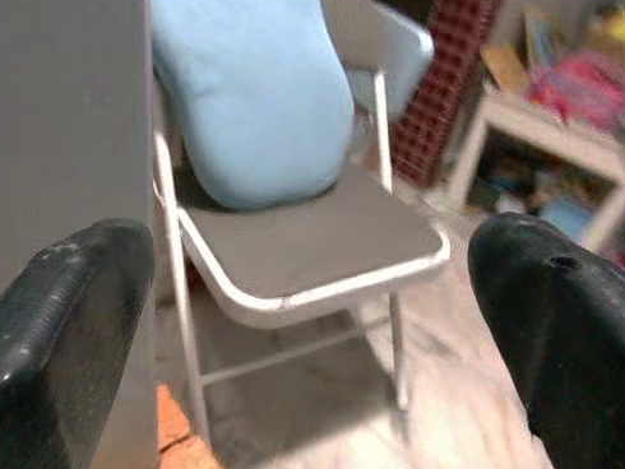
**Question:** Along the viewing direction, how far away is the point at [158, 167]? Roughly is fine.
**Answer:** 29 inches

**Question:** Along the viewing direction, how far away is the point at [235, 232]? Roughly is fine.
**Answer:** 30 inches

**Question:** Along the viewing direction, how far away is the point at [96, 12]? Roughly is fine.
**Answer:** 11 inches

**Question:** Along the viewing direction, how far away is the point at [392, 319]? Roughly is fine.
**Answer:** 39 inches

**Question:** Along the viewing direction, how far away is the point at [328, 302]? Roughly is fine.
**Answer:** 28 inches

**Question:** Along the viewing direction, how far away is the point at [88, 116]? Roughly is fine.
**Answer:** 13 inches

